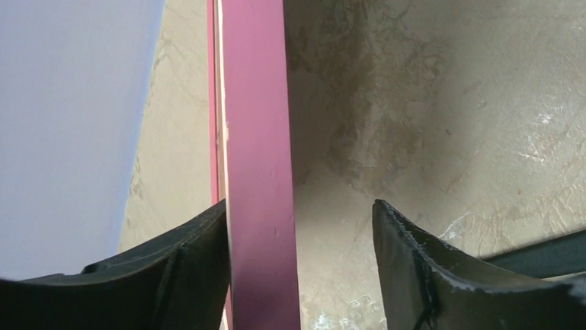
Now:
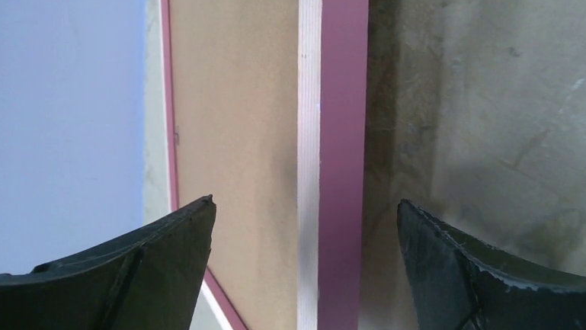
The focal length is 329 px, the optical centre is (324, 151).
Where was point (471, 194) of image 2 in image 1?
[424, 205]
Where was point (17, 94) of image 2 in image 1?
[29, 108]
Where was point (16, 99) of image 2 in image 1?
[28, 113]
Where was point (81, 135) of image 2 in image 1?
[78, 148]
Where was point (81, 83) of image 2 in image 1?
[87, 102]
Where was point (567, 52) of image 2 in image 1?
[472, 135]
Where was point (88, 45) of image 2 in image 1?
[100, 70]
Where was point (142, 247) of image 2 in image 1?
on the gripper
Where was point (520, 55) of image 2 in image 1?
[451, 133]
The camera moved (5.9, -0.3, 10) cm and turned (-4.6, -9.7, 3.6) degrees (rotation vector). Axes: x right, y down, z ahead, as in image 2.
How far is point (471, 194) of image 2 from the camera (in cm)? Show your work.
Same point in image 1: (424, 205)
Lens distortion: small
With the camera's turn undone = (424, 205) rotated by (4.6, 9.7, -3.6) degrees = (490, 172)
Disparity in y = 172 - 194 = -22 px
Pixels from centre = 172 - 151 = 21 px
Depth = (focal length × move down - pixels from centre × move ahead) / disparity = (329 × (-0.3) - 21 × 10) / (-22) = (-98.7 - 210) / (-22) = -308.7 / (-22) = 14.0 cm
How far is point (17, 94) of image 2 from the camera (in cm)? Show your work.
Same point in image 1: (29, 108)
Lens distortion: small
With the camera's turn undone = (29, 108) rotated by (4.6, 9.7, -3.6) degrees = (112, 103)
Disparity in x = 112 - 17 = 95 px
Pixels from centre = 112 - 324 = -212 px
Depth = (focal length × move right - pixels from centre × move ahead) / disparity = (329 × 5.9 - (-212) × 10) / 95 = (1941.1 - (-2120)) / 95 = 4061.1 / 95 = 42.7 cm
